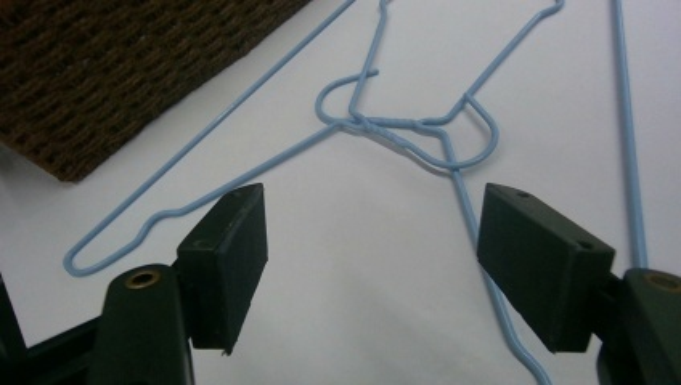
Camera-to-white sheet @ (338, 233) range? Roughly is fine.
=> 207 millimeters
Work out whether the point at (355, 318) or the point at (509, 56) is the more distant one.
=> the point at (509, 56)
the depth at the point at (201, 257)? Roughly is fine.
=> 68 millimeters
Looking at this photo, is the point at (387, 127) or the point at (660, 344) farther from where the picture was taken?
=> the point at (387, 127)
